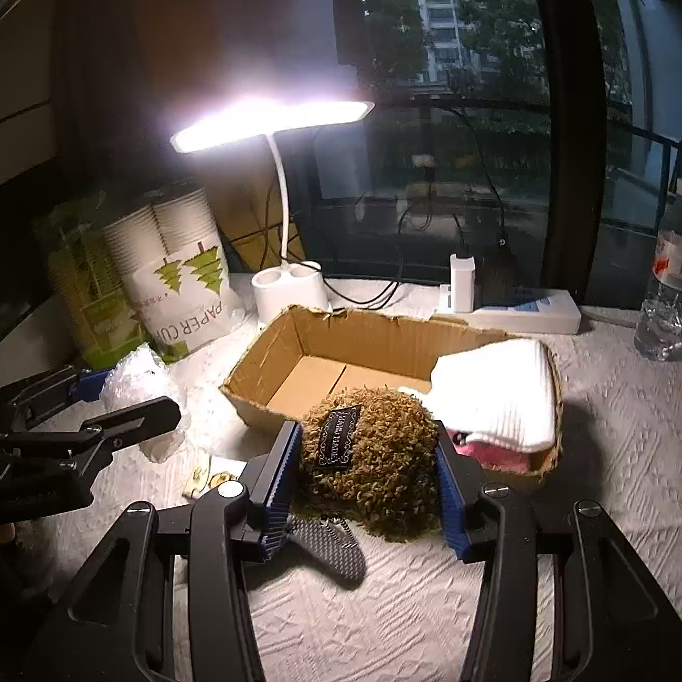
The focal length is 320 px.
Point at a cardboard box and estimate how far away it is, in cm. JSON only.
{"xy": [307, 356], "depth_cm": 36.4}
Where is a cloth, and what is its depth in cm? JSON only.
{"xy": [636, 401], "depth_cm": 24.7}
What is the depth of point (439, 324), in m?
0.28
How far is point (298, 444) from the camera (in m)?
0.11
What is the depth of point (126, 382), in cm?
14.2
